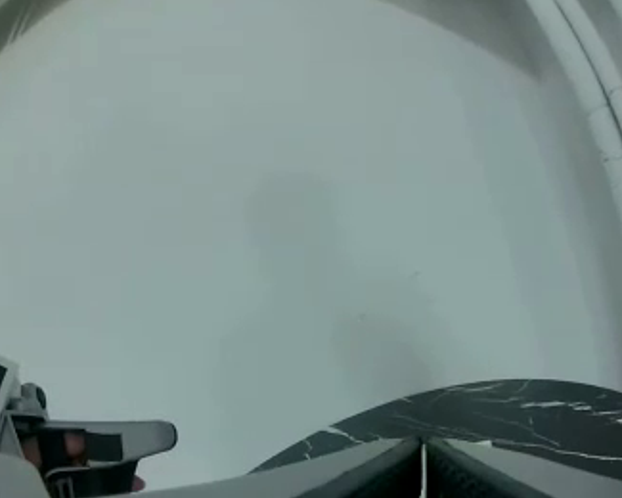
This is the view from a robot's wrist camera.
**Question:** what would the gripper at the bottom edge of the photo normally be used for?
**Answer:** grabbing and holding things

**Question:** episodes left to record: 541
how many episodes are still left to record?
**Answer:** 541 episodes

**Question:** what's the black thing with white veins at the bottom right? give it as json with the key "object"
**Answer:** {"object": "dark marble-look surface"}

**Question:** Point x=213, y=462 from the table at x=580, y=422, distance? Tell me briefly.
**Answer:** approx 81.2 cm

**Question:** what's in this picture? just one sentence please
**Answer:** a wide-angle view of a mostly blank pale surface with faint shadows on it, a dark marble-look surface with white veins along the bottom, part of a device with fingers showing at the lower left, and white pipe-like strips at the upper right.

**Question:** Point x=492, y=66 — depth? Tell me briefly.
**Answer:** 75.2 cm from the camera.

